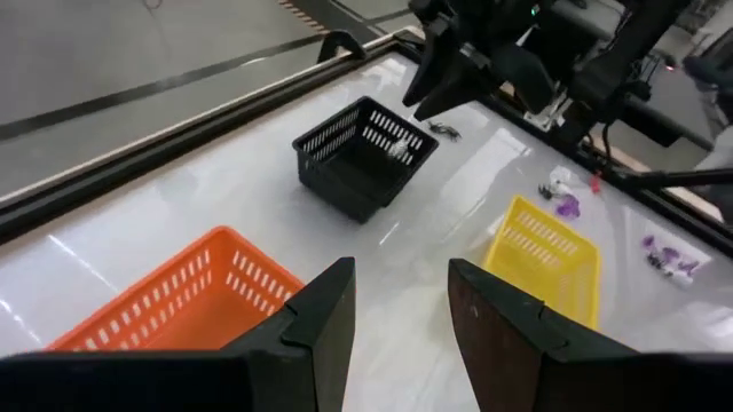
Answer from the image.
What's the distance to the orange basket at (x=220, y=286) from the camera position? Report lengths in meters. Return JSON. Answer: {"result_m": 0.287}
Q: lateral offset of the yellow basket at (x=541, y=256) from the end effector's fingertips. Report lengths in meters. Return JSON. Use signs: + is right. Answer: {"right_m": 0.193}
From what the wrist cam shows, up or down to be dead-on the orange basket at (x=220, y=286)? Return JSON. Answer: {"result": "down"}
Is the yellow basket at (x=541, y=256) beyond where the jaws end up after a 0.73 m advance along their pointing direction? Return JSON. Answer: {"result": false}
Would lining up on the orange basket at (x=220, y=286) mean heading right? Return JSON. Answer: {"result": false}
